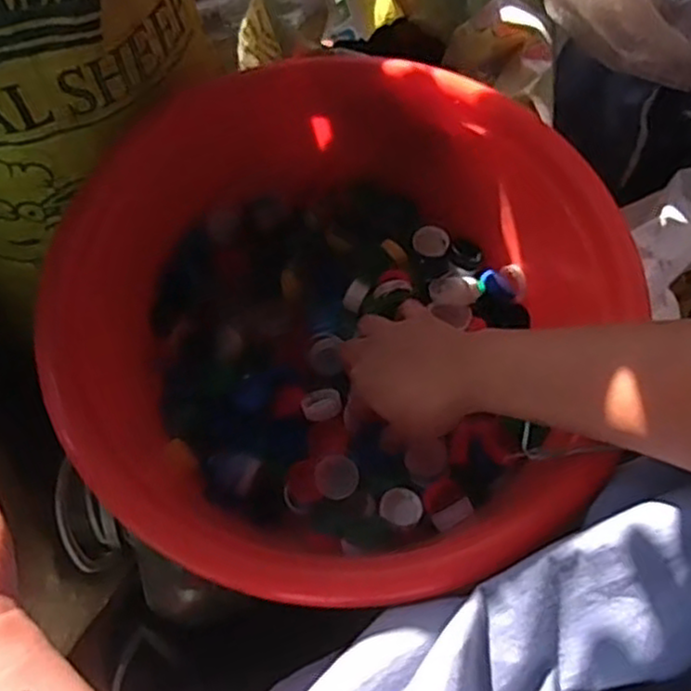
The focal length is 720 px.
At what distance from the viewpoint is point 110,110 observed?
20.38 inches

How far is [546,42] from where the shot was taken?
1.959ft

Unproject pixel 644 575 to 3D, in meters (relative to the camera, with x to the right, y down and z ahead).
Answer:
(0.157, 0.121, 0.382)

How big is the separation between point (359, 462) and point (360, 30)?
1.547 ft

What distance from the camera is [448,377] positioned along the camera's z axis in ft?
1.382

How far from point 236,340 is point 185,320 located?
0.141 feet

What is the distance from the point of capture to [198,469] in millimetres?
541

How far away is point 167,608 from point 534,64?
0.541 m

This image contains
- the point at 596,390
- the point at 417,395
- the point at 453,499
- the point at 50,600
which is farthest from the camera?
the point at 50,600

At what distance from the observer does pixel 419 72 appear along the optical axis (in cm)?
54.6

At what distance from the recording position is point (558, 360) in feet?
1.265

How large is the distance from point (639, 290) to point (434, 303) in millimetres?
156

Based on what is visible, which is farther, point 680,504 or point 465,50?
point 465,50

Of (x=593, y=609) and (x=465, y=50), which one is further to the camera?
(x=465, y=50)

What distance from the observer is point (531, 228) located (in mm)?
570

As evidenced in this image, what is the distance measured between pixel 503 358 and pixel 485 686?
174mm

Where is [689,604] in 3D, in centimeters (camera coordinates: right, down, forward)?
(18.0, 13.5, 37.9)

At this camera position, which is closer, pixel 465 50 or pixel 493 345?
pixel 493 345

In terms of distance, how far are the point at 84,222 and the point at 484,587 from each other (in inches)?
14.06

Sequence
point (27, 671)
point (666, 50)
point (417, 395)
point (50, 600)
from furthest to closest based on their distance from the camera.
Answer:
1. point (50, 600)
2. point (666, 50)
3. point (417, 395)
4. point (27, 671)

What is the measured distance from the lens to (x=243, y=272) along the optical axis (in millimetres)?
601

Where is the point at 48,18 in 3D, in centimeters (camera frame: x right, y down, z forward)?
(-18.2, -20.0, 44.3)

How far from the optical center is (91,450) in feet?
1.406
